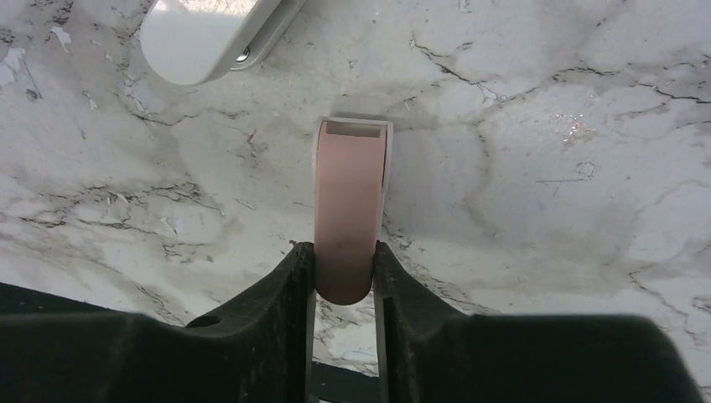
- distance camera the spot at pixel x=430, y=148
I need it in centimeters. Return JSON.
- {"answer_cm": 14.5}
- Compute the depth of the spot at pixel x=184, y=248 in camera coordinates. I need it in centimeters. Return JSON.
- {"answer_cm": 20.0}
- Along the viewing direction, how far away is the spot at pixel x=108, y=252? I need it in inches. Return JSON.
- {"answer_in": 8.4}
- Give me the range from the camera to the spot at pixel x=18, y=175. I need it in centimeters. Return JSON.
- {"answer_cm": 19.2}
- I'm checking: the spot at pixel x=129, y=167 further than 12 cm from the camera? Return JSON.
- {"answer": true}
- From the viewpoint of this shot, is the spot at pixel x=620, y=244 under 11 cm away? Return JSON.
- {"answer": false}
